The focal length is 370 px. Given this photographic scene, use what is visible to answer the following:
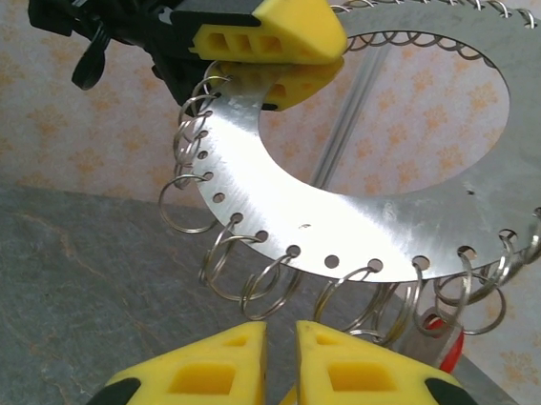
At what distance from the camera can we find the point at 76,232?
0.545 metres

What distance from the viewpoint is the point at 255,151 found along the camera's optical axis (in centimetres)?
13.2

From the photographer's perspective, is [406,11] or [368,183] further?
[368,183]

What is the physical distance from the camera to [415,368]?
6.7 centimetres

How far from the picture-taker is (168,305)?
470 millimetres

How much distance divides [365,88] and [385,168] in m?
0.214

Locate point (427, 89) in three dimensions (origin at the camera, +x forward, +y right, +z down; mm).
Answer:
(779, 336, -242)

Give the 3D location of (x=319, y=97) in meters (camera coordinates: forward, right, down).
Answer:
(0.873, 0.115, -0.247)

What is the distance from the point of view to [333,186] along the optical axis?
38.03 inches

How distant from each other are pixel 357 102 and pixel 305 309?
0.556 m

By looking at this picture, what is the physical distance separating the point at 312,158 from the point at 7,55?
640 mm

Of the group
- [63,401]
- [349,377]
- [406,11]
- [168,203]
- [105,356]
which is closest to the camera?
[349,377]

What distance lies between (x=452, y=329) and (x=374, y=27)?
125 mm

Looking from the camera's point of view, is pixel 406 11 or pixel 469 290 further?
pixel 406 11

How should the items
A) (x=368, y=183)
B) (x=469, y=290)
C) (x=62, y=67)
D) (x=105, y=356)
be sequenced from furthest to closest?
(x=368, y=183), (x=62, y=67), (x=105, y=356), (x=469, y=290)

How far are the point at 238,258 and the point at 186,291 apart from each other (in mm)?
148

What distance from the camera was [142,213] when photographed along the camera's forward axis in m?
0.667

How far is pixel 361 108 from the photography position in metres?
0.919

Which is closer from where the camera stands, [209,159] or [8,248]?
[209,159]

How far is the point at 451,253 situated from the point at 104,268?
483mm

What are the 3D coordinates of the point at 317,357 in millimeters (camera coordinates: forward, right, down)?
(71, 9, 30)

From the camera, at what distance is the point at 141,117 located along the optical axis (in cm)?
70.9

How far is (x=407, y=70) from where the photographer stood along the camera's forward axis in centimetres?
82.8
